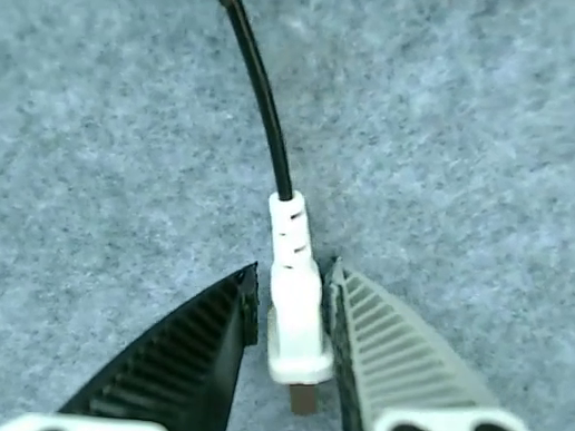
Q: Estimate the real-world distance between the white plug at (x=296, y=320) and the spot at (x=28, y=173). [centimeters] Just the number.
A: 6.9
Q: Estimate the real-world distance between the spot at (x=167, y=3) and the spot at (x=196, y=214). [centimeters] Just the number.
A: 4.5
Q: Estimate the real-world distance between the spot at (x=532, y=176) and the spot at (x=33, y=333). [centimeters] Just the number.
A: 12.8
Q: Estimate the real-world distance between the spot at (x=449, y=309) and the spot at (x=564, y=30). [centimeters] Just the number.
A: 6.6
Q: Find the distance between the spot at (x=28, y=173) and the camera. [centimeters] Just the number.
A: 11.4
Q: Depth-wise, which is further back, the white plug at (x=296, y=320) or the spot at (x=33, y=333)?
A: spot at (x=33, y=333)
